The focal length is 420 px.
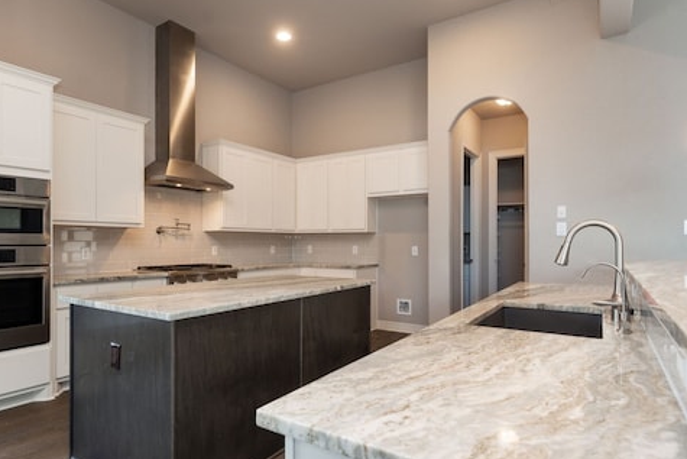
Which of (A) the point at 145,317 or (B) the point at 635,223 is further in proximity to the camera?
(B) the point at 635,223

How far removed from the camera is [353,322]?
296 cm

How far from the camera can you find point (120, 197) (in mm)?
3623

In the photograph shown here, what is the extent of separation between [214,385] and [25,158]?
2.28 m

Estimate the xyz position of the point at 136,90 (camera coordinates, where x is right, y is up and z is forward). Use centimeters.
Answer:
(-211, 141, 417)

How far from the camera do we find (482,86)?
13.5ft

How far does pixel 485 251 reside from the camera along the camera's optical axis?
6192 mm

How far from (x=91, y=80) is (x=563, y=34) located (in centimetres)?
425

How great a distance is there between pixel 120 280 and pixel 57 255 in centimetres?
65

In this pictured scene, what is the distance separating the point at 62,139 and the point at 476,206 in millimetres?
5047

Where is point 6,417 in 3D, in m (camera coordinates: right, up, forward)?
(-2.24, -1.25, 2.59)

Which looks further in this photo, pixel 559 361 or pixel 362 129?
pixel 362 129

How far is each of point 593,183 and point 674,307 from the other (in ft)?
10.7

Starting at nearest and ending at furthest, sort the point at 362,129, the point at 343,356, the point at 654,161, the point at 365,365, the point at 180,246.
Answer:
1. the point at 365,365
2. the point at 343,356
3. the point at 654,161
4. the point at 180,246
5. the point at 362,129

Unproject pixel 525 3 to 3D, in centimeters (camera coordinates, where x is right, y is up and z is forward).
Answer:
(164, 203, 396)

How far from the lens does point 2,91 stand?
2.74 meters

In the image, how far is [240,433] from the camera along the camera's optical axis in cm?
199

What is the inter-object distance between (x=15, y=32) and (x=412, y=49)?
3936 millimetres

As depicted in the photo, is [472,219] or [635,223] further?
[472,219]

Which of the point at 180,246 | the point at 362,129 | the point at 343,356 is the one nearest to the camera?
the point at 343,356

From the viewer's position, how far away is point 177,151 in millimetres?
4159

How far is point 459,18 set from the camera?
169 inches

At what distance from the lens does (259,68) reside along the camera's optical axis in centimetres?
545
